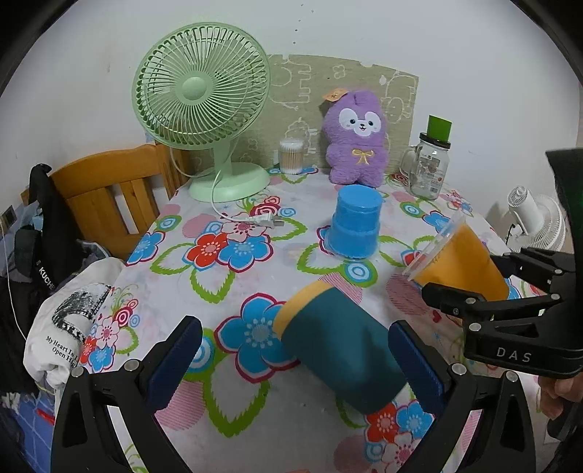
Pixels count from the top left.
Someone says the orange cup @ (459, 262) is nearer to the camera than the cotton swab jar. Are they right? Answer: Yes
If the robot turns its camera a little to the right, does the green desk fan move toward the middle of the view? Answer: No
If this image were mirrored top-to-bottom, would the purple plush toy then be to the right or left of the green desk fan? Answer: Right
Which way, right or left, should you tell someone standing behind the camera and facing the same way to turn so the orange cup @ (459, 262) is straight ahead? Answer: Right
If the photo were flipped upside down, which of the blue cup @ (355, 227) or the cotton swab jar would end up nearer the bottom edge? Answer: The cotton swab jar
Flicking between left and right images of a stereo camera here, which would appear to jump more: the cotton swab jar or the green desk fan? Answer: The green desk fan
